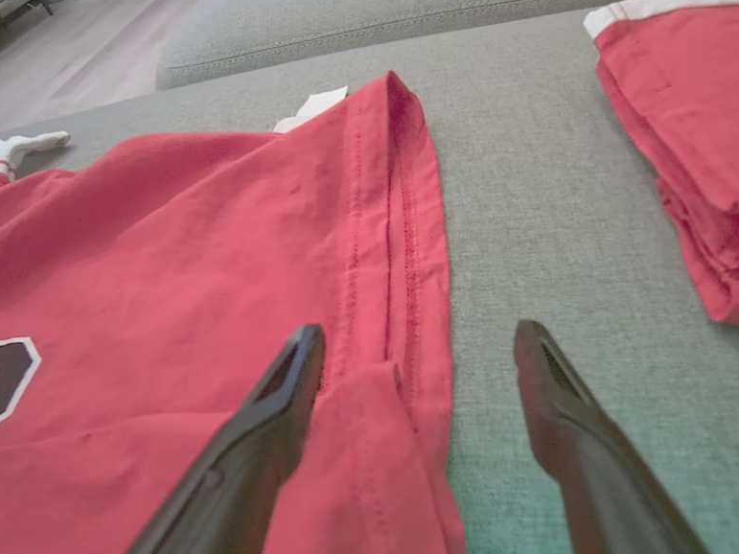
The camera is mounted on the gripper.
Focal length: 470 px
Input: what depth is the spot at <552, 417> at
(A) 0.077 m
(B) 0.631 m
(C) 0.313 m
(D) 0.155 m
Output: (A) 0.077 m
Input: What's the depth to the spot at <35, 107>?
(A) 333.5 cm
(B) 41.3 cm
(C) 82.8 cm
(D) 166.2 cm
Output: (D) 166.2 cm
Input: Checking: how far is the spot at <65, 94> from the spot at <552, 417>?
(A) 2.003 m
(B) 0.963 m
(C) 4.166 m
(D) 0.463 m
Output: (A) 2.003 m
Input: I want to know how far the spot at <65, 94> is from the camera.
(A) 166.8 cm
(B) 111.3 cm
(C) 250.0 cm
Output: (A) 166.8 cm
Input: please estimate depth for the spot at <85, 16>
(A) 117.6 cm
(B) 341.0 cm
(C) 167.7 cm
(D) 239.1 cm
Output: (D) 239.1 cm
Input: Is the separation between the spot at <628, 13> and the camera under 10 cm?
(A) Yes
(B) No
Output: (B) No
